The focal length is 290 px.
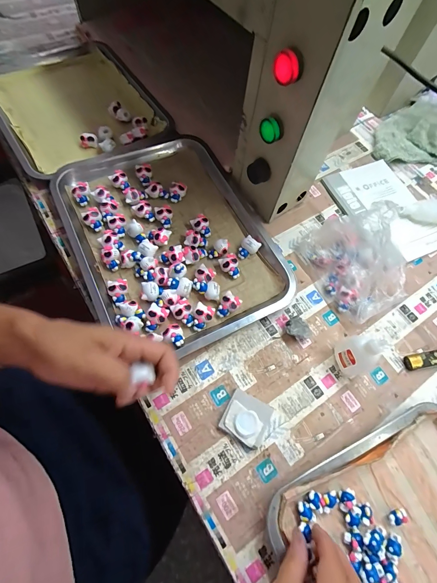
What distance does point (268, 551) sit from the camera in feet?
0.98

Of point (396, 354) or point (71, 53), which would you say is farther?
point (71, 53)

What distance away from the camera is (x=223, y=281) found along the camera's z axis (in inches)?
16.47

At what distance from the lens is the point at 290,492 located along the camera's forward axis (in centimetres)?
30.2

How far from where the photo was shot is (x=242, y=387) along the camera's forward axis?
1.188 ft

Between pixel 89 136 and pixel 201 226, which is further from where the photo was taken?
pixel 89 136

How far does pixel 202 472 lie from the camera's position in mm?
322

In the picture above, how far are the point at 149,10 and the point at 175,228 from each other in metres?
0.48

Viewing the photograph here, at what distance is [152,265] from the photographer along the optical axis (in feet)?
1.32

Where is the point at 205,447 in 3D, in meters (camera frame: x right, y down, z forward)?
(-0.015, 0.179, 0.331)

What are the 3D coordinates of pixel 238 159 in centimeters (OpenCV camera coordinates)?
(3.2, -20.4, 45.0)

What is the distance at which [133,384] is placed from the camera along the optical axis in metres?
0.27

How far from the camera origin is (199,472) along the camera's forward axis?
32.1cm

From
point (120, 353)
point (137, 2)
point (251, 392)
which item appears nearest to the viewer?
point (120, 353)

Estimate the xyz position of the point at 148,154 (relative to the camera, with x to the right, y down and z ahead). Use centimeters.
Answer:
(-12.2, -24.0, 50.7)

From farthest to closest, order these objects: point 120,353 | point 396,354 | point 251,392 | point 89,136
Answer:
point 89,136 → point 396,354 → point 251,392 → point 120,353

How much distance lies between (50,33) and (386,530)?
113.1 cm

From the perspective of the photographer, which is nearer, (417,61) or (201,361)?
(201,361)

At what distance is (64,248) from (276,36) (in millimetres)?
370

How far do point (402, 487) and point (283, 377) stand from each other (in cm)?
17.5

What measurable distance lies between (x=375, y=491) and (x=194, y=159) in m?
0.56

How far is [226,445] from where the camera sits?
0.33m

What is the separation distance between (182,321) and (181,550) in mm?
815
